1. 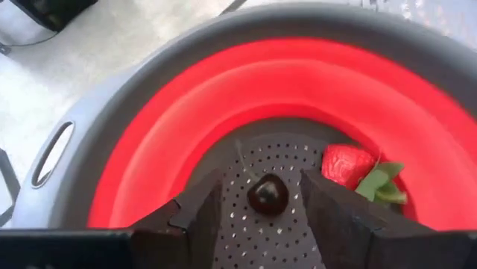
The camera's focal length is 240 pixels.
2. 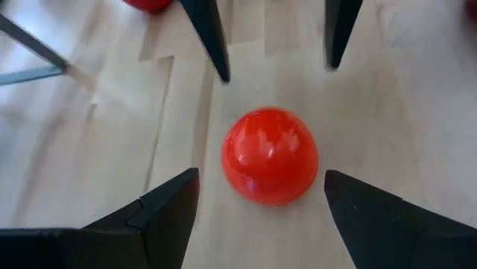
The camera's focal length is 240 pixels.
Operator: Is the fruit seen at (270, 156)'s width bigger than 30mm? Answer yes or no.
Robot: Yes
